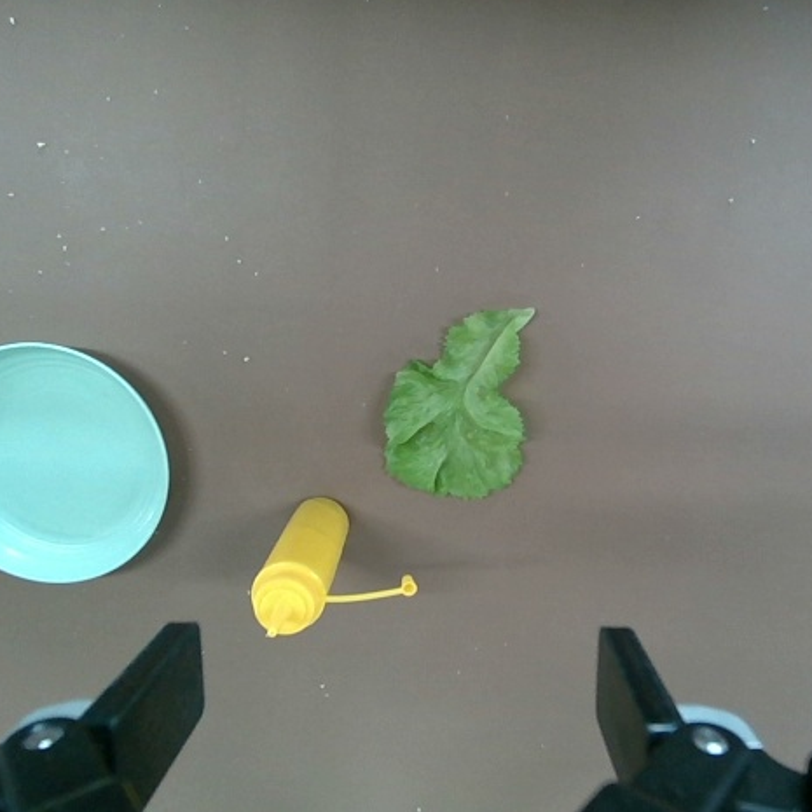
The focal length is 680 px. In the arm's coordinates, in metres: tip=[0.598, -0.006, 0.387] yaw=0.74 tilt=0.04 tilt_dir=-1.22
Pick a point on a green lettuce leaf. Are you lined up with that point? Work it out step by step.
Green lettuce leaf: pixel (458, 411)
Where the gripper would land: (440, 401)
Offset right in the picture ≈ 0.014 m
Offset up in the picture ≈ -0.009 m
Picture right, in the arm's axes = (cos(yaw), sin(yaw)) = (cos(0.74), sin(0.74)) = (0.738, 0.674)
Picture up, in the arm's axes = (-sin(yaw), cos(yaw)) = (-0.674, 0.738)
Move = offset right · picture right + offset up · picture up = 0.014 · (0.738, 0.674) + (-0.009) · (-0.674, 0.738) = (0.016, 0.003) m
Goal = tip + move = (0.598, -0.006) + (0.016, 0.003) = (0.614, -0.003) m
Length of the move = √(0.016² + 0.003²) = 0.016 m
Lined up (within 0.02 m)? 0.016 < 0.02, so yes
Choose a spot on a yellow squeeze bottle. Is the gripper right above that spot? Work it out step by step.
Yellow squeeze bottle: pixel (302, 566)
Where the gripper would land: (440, 401)
Offset right in the picture ≈ -0.087 m
Offset up in the picture ≈ -0.088 m
Picture right, in the arm's axes = (cos(yaw), sin(yaw)) = (cos(0.74), sin(0.74)) = (0.738, 0.674)
Picture up, in the arm's axes = (-sin(yaw), cos(yaw)) = (-0.674, 0.738)
Move = offset right · picture right + offset up · picture up = -0.087 · (0.738, 0.674) + (-0.088) · (-0.674, 0.738) = (-0.005, -0.124) m
Goal = tip + move = (0.598, -0.006) + (-0.005, -0.124) = (0.593, -0.130) m
Length of the move = √((-0.005)² + (-0.124)²) = 0.124 m
Lined up (within 0.02 m)? 0.124 ≥ 0.02, so no
